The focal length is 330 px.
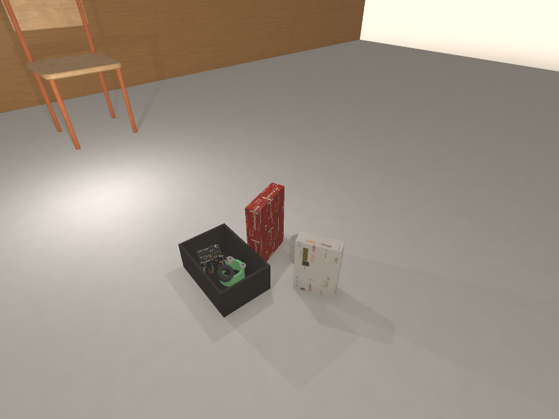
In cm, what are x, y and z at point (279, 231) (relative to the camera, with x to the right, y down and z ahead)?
(-0.1, 9.0, 133.7)

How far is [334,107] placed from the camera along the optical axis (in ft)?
9.047

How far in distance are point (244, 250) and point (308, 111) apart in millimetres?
1773

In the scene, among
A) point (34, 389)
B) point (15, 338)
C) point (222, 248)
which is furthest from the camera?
point (222, 248)

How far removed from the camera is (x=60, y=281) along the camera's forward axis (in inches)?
48.32

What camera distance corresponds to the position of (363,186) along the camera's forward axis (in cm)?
177.5

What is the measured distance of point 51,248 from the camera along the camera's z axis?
1366 millimetres

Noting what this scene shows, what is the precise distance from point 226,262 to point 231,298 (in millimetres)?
193

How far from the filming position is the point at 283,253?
131.4 cm

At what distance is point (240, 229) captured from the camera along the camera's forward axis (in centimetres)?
147.6

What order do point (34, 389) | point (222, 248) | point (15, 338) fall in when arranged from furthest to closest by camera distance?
point (222, 248)
point (15, 338)
point (34, 389)

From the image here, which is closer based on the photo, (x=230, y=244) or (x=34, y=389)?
(x=34, y=389)

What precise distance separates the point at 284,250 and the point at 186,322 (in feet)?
1.567

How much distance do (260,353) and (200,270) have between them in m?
0.333

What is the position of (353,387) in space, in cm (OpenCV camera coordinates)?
(20.8, 50.2, 92.5)

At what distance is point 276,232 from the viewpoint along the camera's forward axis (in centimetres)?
131.4

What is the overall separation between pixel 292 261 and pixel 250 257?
0.599ft

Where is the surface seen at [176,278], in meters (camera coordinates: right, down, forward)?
(-0.391, 0.261, 1.242)

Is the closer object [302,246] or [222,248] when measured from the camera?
[302,246]

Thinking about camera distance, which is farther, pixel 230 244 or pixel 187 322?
pixel 230 244

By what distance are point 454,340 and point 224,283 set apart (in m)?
0.789

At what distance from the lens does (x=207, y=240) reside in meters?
1.294

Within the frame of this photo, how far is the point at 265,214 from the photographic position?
1.166m
